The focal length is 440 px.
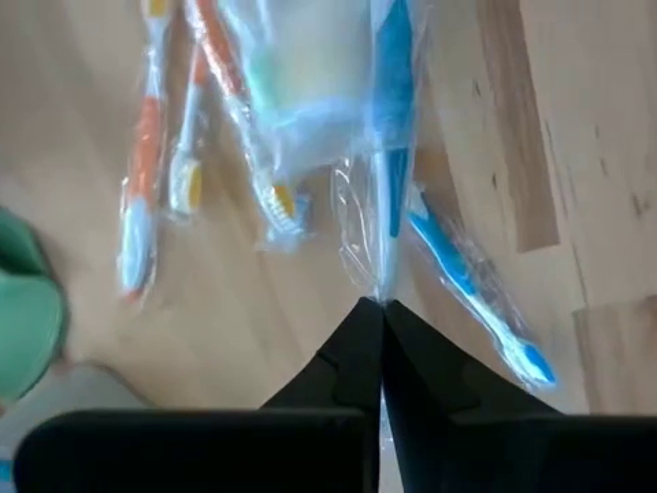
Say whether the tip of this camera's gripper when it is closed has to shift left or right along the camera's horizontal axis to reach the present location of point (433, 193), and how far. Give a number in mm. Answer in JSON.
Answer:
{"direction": "right", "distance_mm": 39}

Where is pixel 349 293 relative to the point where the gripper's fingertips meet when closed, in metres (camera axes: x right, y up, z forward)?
(-0.001, -0.006, 0.137)

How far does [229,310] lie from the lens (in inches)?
10.34

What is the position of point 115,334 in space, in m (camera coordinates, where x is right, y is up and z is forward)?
(-0.135, -0.056, 0.283)

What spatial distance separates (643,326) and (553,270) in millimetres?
58

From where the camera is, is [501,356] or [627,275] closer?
[627,275]

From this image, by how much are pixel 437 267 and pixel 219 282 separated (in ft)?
0.403

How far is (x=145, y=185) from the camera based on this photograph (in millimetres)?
237

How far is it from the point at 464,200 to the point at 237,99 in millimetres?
120

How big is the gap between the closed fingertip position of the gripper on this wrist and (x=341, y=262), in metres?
0.132

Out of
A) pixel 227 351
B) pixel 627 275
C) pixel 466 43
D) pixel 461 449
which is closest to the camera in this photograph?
pixel 461 449

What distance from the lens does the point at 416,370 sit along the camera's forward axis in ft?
0.231

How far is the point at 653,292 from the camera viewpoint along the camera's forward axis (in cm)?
21.7

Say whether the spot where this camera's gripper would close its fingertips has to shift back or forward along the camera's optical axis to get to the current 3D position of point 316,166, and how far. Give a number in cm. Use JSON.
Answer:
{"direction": "forward", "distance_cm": 11.5}

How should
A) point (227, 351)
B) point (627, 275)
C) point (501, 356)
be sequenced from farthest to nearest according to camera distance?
point (227, 351)
point (501, 356)
point (627, 275)

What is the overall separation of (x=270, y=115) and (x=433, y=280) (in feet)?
0.386

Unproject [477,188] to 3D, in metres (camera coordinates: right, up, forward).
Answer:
(0.073, 0.029, 0.215)

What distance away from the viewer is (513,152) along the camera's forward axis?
0.679ft

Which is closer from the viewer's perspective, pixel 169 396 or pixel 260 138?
pixel 260 138

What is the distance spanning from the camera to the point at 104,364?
293 mm

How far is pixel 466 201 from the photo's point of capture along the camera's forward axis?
218 millimetres

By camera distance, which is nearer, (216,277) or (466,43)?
(466,43)

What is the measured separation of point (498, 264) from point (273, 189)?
4.86 inches

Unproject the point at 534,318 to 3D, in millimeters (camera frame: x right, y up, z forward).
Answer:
(110, -38, 233)

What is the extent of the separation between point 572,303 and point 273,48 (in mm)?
194

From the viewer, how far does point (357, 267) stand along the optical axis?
9.42 inches

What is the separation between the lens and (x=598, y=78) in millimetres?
191
